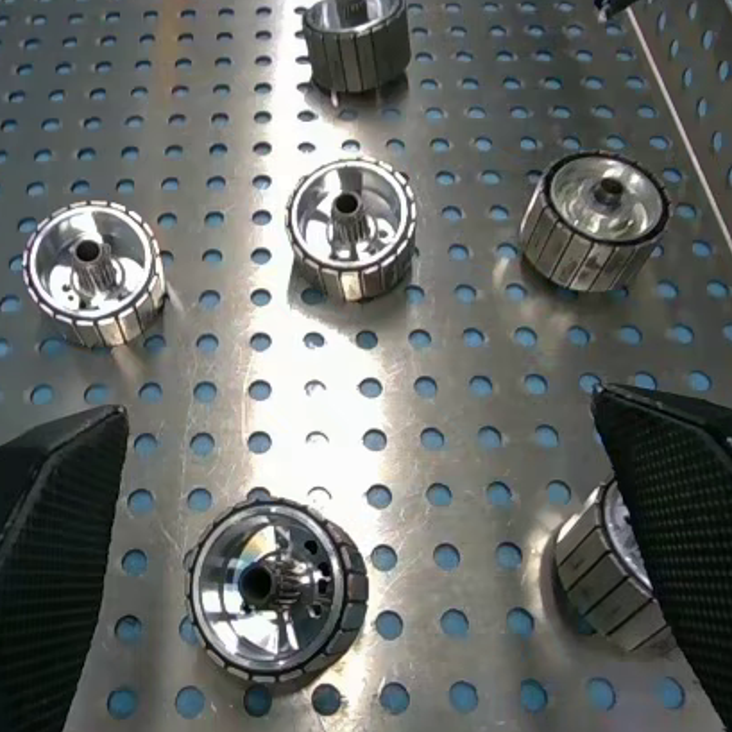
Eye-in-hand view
The breadth of the metal roller @ 596,219 is about 3.5 centimetres.
Relative to the camera, the metal roller @ 596,219 sits at a depth of 19.4 centimetres.
